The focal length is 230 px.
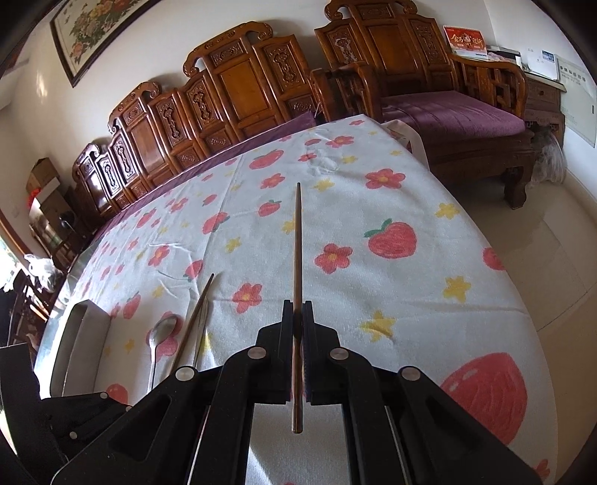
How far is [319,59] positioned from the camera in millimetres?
847

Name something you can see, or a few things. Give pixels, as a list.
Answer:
- floor [541, 261]
- brown chopstick [297, 239]

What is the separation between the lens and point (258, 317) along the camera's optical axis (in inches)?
8.05

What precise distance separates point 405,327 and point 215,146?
1273 millimetres

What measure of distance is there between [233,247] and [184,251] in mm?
103

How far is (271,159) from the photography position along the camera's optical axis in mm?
447

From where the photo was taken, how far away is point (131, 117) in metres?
0.98

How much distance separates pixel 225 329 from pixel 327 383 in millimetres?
162

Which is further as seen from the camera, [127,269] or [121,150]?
[121,150]

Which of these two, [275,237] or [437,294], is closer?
[437,294]

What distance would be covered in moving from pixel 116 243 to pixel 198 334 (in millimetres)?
559

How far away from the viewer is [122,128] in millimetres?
1017

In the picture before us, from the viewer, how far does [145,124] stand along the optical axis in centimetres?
102.4

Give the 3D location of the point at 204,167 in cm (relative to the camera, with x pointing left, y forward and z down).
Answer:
(45.3, 100.5, -41.0)

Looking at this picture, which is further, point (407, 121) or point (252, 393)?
point (407, 121)

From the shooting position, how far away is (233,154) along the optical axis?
958 mm

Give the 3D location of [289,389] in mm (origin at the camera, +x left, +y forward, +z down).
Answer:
(2, 67, 46)

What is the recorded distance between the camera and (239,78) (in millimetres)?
903
